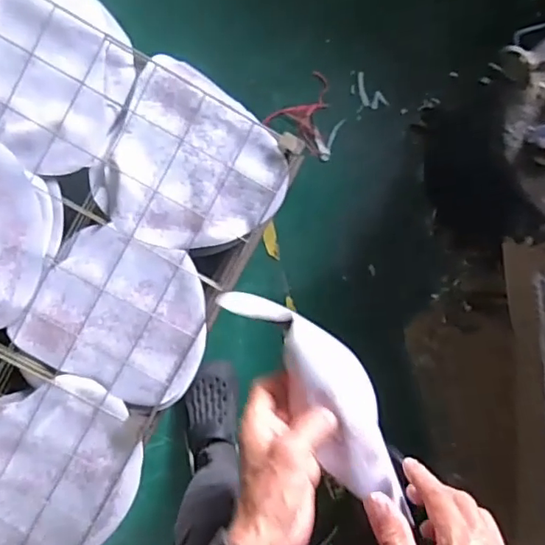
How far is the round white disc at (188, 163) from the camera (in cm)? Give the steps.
Edges: (122, 126), (280, 207)
Actual size ~ 32.5 cm
Apparent size = sqrt((280 - 122)**2 + (207 - 126)**2) = 178 px
Focal length ~ 550 px
Depth = focal length * actual size / apparent size = 550 * 32.5 / 178 = 100.4 cm
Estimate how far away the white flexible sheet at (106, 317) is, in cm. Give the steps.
Edges: (42, 281), (202, 357)
Actual size ~ 32.8 cm
Apparent size = sqrt((202 - 42)**2 + (357 - 281)**2) = 177 px
Depth = focal length * actual size / apparent size = 550 * 32.8 / 177 = 101.9 cm
